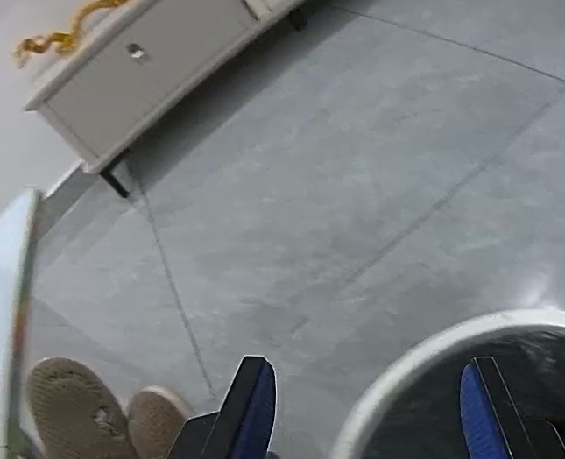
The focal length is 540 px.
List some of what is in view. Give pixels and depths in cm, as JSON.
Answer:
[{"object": "bin", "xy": [533, 318], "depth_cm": 32.5}]

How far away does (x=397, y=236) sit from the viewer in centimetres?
82.0

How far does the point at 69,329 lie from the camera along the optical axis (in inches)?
50.29

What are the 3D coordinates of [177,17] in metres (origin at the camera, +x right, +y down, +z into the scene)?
(-0.295, -0.562, 1.356)

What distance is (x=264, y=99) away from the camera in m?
1.409

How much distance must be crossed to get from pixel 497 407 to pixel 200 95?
1682mm

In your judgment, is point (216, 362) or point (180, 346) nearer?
point (216, 362)

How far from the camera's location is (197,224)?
47.10 inches

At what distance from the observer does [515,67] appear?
91.3cm

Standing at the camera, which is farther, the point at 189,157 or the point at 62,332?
the point at 189,157

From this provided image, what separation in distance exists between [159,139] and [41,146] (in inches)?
16.86

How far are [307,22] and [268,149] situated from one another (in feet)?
1.975

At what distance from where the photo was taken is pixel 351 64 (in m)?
1.267

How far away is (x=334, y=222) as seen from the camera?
93.2cm

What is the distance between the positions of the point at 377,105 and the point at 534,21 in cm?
38.3

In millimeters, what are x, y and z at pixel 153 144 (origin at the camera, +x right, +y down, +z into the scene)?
(-407, -264, 1650)

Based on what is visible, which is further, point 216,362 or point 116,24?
point 116,24

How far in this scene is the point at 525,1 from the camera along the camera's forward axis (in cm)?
104.3
